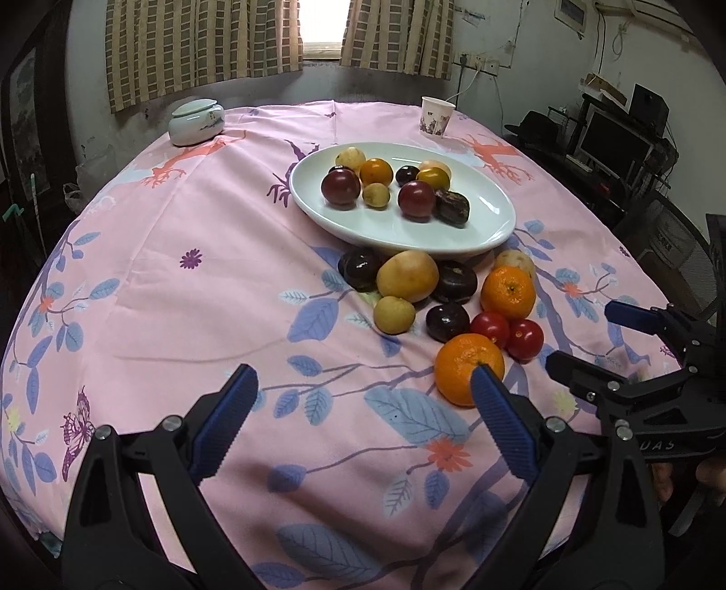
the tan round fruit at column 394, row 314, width Looks like 2.9 centimetres.
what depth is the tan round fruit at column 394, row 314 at Roughly 18.5 centimetres.
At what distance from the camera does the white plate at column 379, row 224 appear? It's 27.5 centimetres away.
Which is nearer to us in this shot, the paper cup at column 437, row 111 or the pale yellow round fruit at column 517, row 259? The pale yellow round fruit, it seems.
